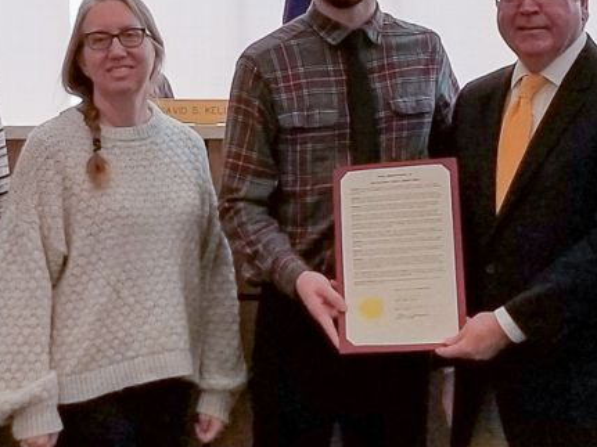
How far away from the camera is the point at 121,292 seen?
7.01ft

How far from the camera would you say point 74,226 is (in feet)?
7.02

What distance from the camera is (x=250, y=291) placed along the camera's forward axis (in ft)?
8.76

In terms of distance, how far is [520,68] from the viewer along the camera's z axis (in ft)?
6.84

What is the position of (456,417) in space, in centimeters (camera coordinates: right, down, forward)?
(27, 34, 216)

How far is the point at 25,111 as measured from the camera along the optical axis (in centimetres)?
496

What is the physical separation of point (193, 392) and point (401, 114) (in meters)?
0.67

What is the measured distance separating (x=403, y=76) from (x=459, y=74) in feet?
9.56

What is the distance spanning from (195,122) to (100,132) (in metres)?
1.06

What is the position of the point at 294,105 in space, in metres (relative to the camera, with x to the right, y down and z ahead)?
(-0.01, -0.21, 2.17)

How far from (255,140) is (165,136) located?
0.17 metres

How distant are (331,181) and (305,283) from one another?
212 millimetres

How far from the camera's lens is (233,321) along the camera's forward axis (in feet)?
7.51

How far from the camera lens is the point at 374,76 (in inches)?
86.4

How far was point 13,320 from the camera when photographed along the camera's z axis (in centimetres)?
212

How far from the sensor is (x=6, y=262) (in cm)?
212

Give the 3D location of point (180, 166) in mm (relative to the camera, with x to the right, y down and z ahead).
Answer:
(-214, -105, 2202)

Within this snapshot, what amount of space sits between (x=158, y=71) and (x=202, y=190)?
245 millimetres
